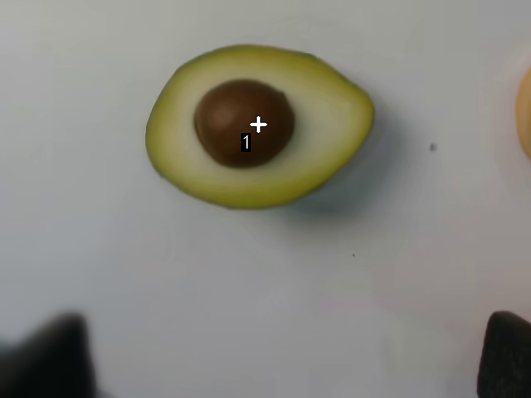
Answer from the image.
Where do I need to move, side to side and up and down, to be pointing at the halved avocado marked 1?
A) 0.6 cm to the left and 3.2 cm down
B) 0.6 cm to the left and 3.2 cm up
B) 0.6 cm to the left and 3.2 cm up
